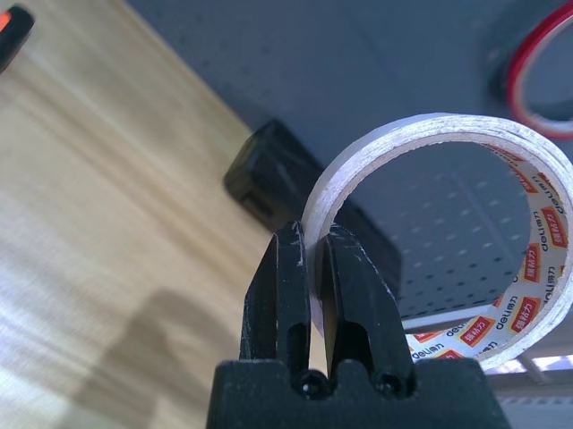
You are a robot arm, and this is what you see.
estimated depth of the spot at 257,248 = 25.9 centimeters.
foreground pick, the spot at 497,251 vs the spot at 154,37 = The spot at 154,37.
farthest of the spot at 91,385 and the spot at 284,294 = The spot at 91,385.
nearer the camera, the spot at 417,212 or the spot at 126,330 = The spot at 126,330.
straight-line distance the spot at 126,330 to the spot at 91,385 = 2.8 centimeters.
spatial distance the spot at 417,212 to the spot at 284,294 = 27.9 centimeters.
